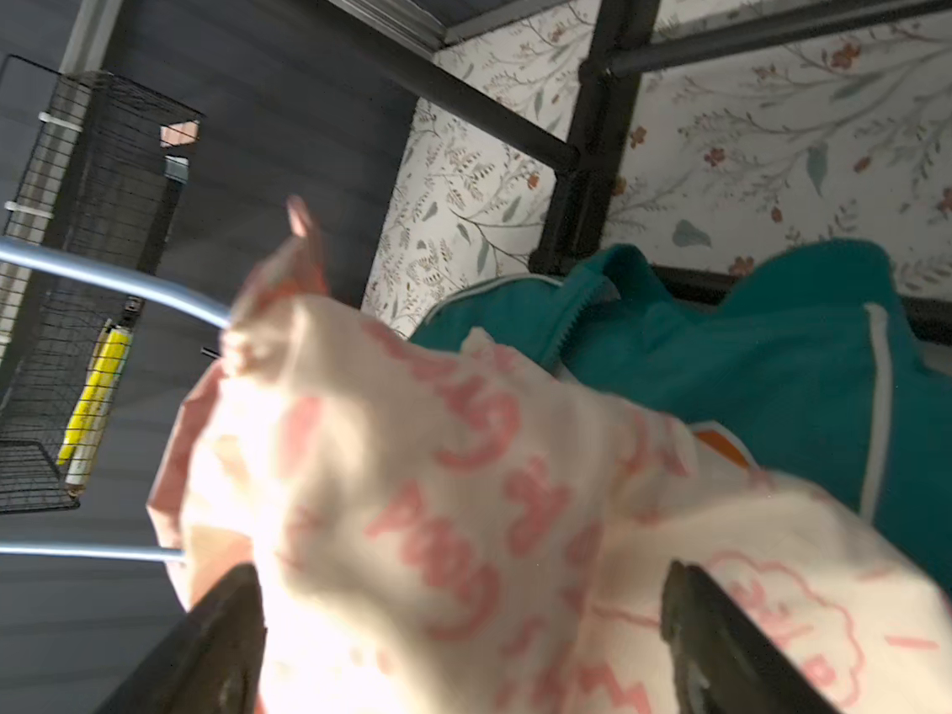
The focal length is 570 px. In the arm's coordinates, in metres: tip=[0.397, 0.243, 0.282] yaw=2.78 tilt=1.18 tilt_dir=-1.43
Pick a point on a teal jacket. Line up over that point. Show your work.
Teal jacket: pixel (785, 364)
Where the gripper would land: (943, 597)
Error right in the image ≈ 0.006 m (measured in the arm's xy plane; from this camera angle, the point appears left of the landing spot)
Error up in the image ≈ 0.068 m
Image right, in the arm's axes = (cos(yaw), sin(yaw)) = (cos(2.78), sin(2.78)) = (-0.935, 0.354)
Image up, in the arm's axes = (-sin(yaw), cos(yaw)) = (-0.354, -0.935)
Move = error right × image right + error up × image up = 0.006 × (-0.935, 0.354) + 0.068 × (-0.354, -0.935) = (-0.030, -0.061) m
Goal = tip + move = (0.397, 0.243) + (-0.030, -0.061) = (0.367, 0.182) m
Distance to move = √((-0.030)² + (-0.061)²) = 0.068 m
Lined up before moving (within 0.02 m)? 0.068 ≥ 0.02, so no
